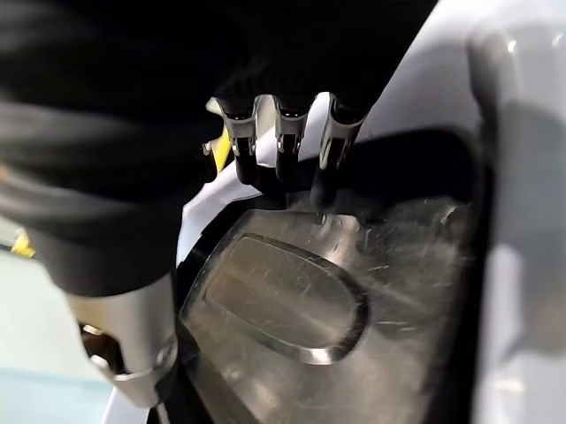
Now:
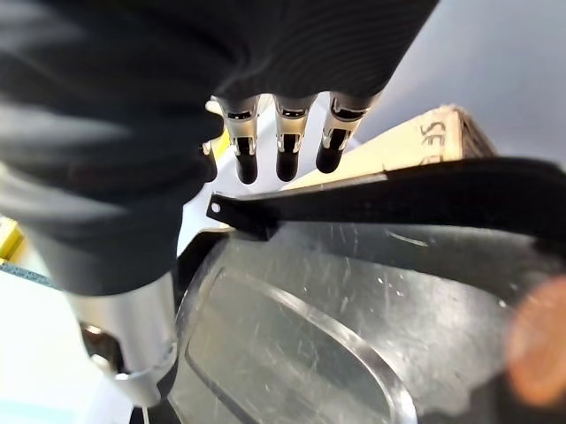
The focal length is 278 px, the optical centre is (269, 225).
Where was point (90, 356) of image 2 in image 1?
on the gripper
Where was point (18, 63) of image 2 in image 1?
on the gripper
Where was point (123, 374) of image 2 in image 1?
on the gripper
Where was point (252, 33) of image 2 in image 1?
on the gripper
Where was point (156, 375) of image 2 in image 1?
on the gripper
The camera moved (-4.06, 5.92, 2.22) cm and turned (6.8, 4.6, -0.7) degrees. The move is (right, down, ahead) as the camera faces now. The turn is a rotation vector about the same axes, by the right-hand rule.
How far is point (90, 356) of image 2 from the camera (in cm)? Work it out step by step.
Match in image 1: it moves with the camera, so can't triangulate
Depth by eye ≈ 7.4 cm
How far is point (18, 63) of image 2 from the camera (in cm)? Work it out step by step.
Match in image 1: it moves with the camera, so can't triangulate
Depth by eye ≈ 3.8 cm
